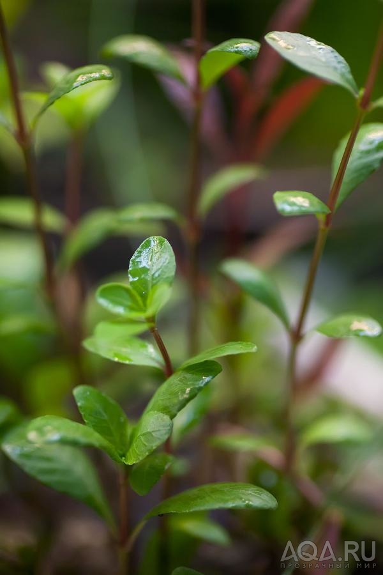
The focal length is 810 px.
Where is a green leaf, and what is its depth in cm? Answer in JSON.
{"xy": [216, 499], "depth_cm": 19.2}
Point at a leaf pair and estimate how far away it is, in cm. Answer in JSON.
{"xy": [170, 64], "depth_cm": 23.2}
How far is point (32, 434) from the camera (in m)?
0.185
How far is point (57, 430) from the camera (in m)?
0.187
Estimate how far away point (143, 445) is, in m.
0.185
